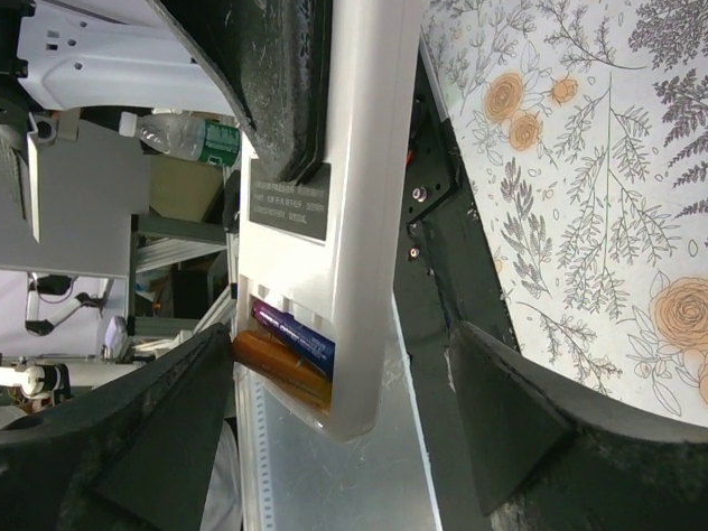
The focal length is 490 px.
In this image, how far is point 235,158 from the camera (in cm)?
74.2

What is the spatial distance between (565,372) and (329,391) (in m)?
0.258

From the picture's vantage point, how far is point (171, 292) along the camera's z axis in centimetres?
279.5

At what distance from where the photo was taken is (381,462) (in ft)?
1.541

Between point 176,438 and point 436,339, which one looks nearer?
point 176,438

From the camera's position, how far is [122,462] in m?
0.075

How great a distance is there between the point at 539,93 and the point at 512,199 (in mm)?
80

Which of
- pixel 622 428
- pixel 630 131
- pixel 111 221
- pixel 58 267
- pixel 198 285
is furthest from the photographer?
pixel 198 285

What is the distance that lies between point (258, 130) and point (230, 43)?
0.077 ft

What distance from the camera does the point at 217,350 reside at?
0.419ft

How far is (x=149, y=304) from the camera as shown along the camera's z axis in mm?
3063

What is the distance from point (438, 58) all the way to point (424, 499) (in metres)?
0.403

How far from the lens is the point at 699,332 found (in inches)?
10.24

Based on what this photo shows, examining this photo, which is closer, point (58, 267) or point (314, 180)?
point (314, 180)

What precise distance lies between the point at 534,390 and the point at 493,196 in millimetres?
320

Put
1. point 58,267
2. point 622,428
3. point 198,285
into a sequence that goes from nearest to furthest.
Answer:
point 622,428 → point 58,267 → point 198,285

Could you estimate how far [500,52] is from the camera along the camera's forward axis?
1.314 feet

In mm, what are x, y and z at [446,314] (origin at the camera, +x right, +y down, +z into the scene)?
(79, 42, 416)

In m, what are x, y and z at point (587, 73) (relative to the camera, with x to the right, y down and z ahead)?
(0.158, -0.130, 0.331)

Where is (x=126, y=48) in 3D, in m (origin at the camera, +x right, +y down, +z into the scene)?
(-0.173, -0.165, 0.363)

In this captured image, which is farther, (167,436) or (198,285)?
(198,285)

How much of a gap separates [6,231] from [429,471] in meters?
2.239

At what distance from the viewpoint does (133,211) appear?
226.7 cm
